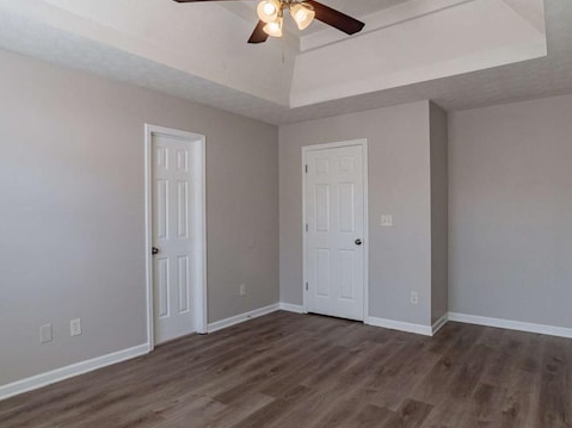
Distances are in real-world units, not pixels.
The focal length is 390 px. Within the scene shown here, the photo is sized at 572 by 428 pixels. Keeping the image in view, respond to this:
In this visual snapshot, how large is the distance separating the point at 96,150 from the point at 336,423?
2762 millimetres

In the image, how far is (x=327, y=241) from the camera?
4.93 metres

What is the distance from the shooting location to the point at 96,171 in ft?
10.5

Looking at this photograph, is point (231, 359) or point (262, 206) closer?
point (231, 359)

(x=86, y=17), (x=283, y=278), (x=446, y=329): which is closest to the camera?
(x=86, y=17)

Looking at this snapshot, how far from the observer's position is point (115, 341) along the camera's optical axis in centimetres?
337

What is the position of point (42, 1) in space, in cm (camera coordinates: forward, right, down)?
(230, -150, -131)

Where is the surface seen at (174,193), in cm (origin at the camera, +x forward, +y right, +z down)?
(399, -116, -21)

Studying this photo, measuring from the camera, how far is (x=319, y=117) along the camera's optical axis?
16.0ft

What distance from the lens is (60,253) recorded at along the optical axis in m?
2.98

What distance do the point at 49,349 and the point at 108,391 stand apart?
1.90 feet

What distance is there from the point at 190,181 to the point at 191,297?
125 centimetres

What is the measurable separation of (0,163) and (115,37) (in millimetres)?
1213

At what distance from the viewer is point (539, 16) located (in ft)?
9.07

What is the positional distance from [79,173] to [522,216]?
4.43 m

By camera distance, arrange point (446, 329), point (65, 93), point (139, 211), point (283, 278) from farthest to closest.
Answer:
point (283, 278)
point (446, 329)
point (139, 211)
point (65, 93)

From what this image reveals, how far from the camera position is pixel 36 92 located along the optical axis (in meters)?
2.82

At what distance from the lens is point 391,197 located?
4.45 metres

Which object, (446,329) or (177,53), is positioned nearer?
(177,53)

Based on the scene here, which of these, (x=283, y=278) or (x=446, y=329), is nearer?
(x=446, y=329)

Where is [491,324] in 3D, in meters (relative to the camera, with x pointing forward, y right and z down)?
(4.54, 2.28, 1.24)

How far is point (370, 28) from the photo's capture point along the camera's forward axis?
352cm

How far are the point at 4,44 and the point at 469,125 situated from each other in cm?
455
